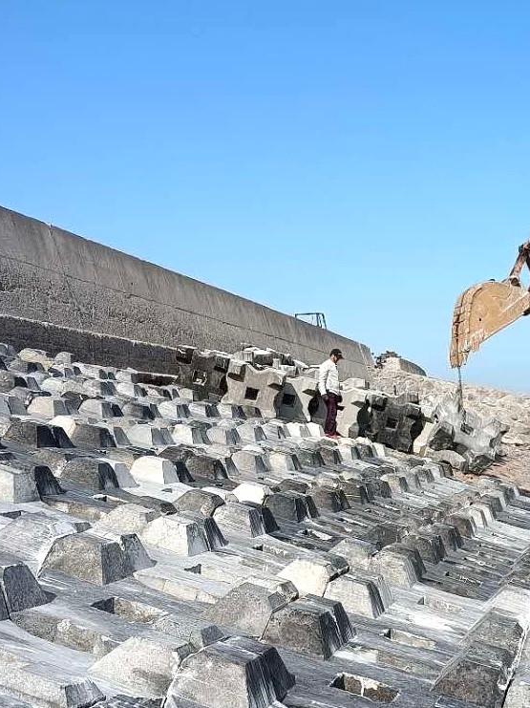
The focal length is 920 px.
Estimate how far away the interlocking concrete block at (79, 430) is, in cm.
533.2
